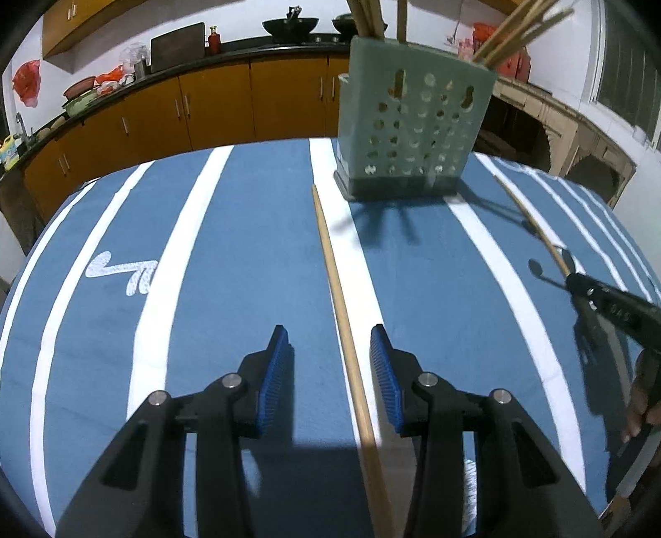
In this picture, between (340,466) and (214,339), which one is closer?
(340,466)

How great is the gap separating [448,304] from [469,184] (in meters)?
0.195

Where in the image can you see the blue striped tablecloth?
(247, 247)

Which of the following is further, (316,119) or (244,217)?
(316,119)

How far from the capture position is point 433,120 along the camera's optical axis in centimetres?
17.5

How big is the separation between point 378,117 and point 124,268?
0.243m

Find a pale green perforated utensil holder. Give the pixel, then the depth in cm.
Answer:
(409, 122), 17.5 cm

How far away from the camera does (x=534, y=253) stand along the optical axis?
19.9 cm

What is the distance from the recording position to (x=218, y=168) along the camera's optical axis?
0.874 ft

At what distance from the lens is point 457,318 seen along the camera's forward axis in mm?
152

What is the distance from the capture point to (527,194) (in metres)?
0.281

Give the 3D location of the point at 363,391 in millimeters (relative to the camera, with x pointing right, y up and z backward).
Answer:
(17, -63, -121)

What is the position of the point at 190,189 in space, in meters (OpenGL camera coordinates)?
(-0.153, 0.086, -0.239)

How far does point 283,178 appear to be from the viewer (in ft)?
0.824

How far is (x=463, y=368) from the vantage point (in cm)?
12.9

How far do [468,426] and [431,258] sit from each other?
14.0 centimetres

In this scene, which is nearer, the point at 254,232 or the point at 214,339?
the point at 214,339

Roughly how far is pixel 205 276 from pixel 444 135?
0.228 meters

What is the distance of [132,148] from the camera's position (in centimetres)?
106.9
